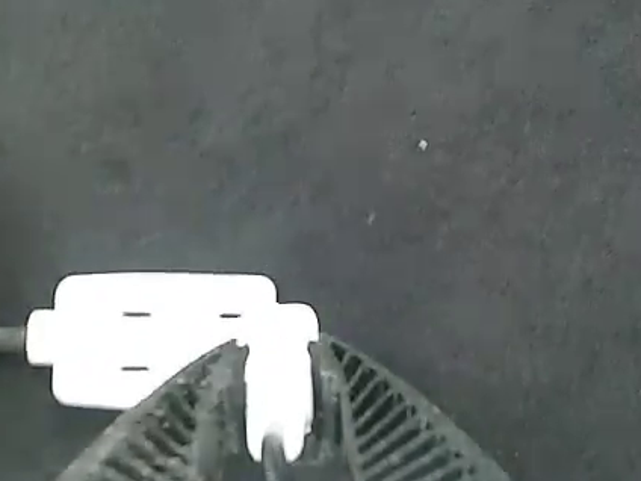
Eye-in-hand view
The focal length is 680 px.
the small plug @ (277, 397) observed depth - 12.4 centimeters
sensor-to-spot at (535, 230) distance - 17.6 centimeters
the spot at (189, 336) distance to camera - 14.2 centimeters
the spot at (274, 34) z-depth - 17.2 centimeters
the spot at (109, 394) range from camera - 14.4 centimeters
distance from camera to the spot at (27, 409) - 16.3 centimeters
